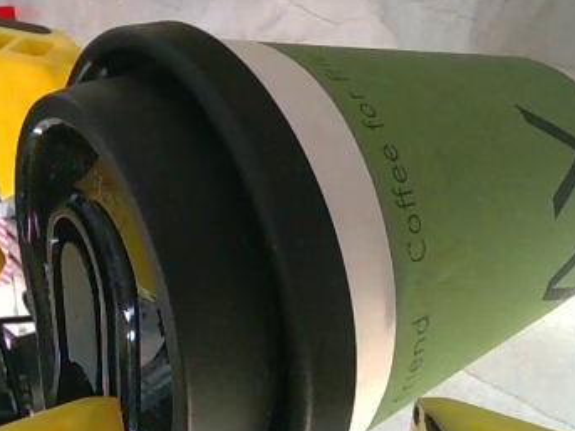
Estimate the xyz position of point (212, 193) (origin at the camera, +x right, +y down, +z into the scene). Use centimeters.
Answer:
(-1.0, -0.3, 8.8)

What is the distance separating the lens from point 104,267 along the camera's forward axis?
101mm

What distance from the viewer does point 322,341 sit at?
0.291 feet

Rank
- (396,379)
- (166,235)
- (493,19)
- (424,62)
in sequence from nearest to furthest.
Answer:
(166,235)
(396,379)
(424,62)
(493,19)

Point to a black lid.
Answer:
[146, 264]

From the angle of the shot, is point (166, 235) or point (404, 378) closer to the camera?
point (166, 235)

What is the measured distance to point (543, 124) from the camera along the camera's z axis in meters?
0.14

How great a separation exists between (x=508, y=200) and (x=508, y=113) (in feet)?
0.07

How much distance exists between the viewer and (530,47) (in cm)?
17.8

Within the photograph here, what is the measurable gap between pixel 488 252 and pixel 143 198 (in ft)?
0.20

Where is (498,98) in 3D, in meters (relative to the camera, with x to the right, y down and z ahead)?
(0.042, -0.023, 0.131)

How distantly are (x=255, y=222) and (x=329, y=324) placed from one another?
0.055 feet

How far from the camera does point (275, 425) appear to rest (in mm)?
96

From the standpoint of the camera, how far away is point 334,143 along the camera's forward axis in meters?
0.10

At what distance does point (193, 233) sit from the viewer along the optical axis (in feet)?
0.28

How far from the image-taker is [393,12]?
0.21 m

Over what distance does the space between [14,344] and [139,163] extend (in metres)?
0.46

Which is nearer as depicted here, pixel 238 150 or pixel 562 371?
pixel 238 150
